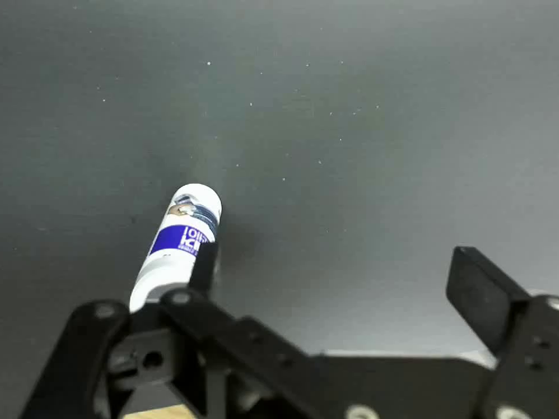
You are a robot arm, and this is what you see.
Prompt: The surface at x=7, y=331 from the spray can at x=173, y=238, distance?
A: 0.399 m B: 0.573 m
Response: A: 0.399 m

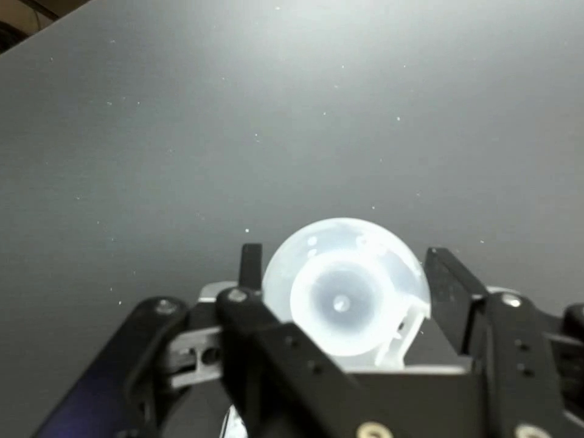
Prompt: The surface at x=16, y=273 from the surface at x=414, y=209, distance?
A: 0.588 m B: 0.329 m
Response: B: 0.329 m

